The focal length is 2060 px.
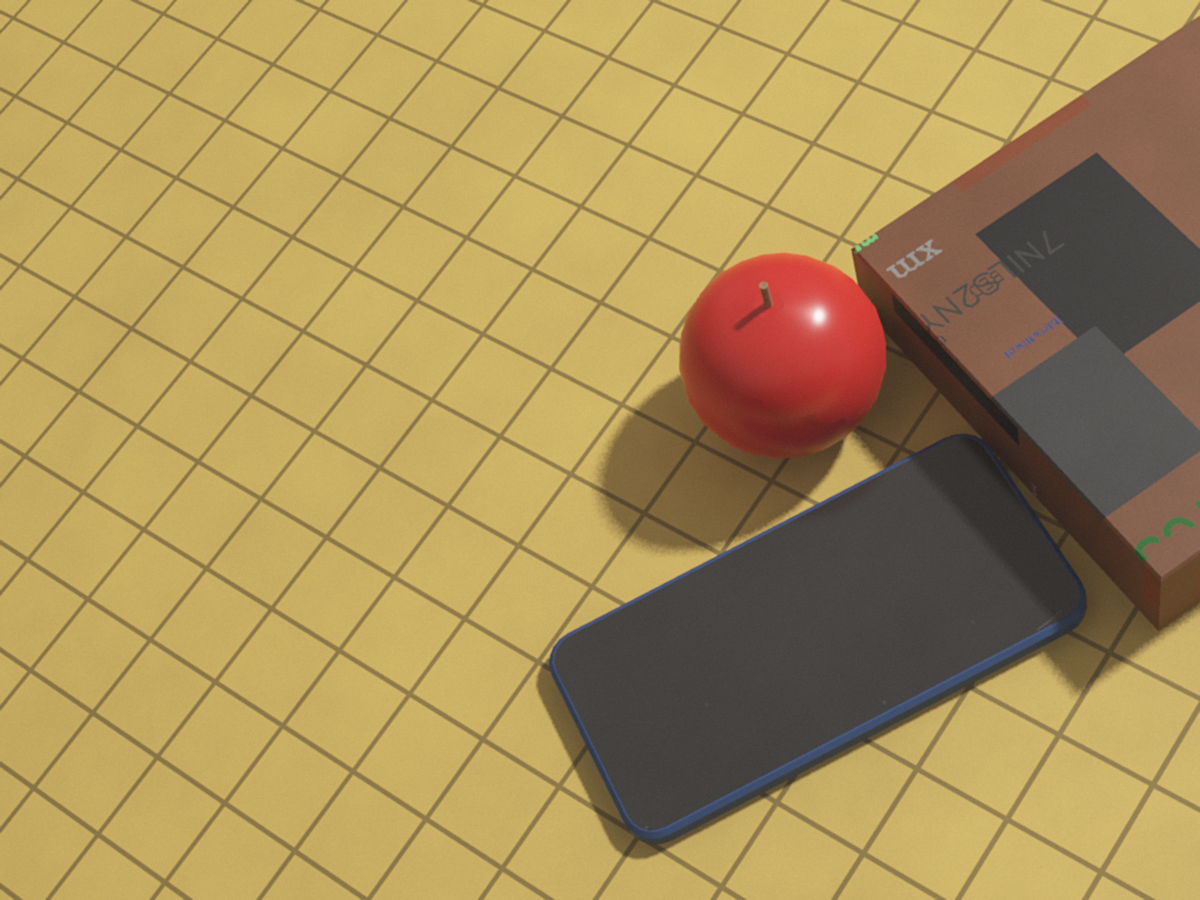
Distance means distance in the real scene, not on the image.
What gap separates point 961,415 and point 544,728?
0.16 m

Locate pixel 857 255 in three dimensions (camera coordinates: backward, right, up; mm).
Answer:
(-626, 78, 59)

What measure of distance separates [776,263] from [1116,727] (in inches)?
6.46

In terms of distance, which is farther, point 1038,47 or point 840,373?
point 1038,47

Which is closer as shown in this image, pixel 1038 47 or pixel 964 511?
pixel 964 511

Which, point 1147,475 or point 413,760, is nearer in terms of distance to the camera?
point 1147,475

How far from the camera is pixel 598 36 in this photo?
2.409ft

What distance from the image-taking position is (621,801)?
0.58 metres

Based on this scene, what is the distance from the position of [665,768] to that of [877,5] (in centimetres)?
28.7

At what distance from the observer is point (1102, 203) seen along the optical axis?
24.22 inches

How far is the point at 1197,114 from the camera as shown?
623 millimetres

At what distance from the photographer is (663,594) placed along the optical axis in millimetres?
613

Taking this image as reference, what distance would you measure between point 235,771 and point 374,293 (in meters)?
0.17

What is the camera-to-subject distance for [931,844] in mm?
568

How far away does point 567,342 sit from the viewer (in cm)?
67.4

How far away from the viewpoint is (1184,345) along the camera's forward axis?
58.6cm

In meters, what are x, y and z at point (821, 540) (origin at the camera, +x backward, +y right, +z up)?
(-0.610, 0.066, -0.027)
